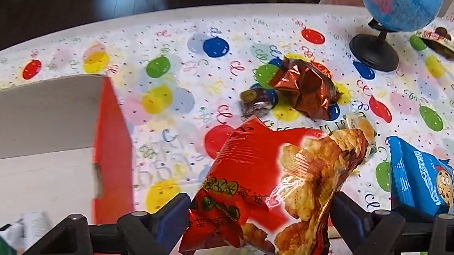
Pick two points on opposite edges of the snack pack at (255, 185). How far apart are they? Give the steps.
True span ≈ 6.1 cm
Edge pixels: (210, 168), (328, 213)
Span in the image = sqrt((328 - 210)^2 + (213 - 168)^2) = 126 px
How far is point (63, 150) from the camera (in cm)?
29.5
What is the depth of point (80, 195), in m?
0.269
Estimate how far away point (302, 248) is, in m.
0.118
